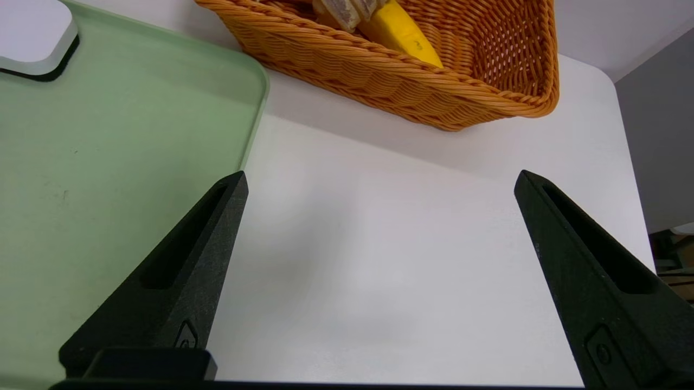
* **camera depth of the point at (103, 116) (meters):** 0.261
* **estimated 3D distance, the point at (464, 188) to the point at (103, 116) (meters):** 0.301
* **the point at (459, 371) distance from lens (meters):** 0.256
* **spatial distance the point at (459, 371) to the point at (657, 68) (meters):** 0.628
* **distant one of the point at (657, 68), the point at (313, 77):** point at (657, 68)
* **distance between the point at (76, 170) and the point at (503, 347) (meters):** 0.339
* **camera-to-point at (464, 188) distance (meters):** 0.323
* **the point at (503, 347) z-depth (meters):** 0.272
